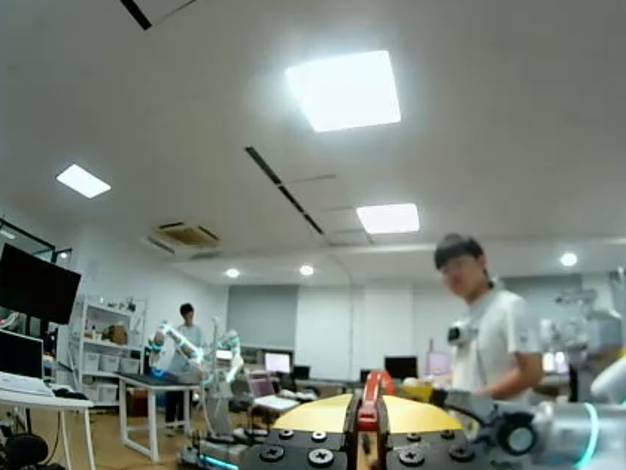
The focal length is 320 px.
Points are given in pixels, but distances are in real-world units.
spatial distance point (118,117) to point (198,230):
2.2 metres
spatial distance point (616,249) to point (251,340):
6.3 metres
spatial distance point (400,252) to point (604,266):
3.8 metres
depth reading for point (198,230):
4.0 metres
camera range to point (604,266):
3.7 metres
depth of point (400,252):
4.1 metres
